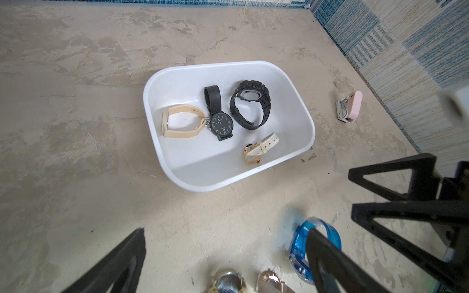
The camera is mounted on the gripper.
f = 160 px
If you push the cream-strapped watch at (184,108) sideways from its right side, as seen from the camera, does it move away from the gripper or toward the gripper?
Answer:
away from the gripper
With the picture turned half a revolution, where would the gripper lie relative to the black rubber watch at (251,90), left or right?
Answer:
right
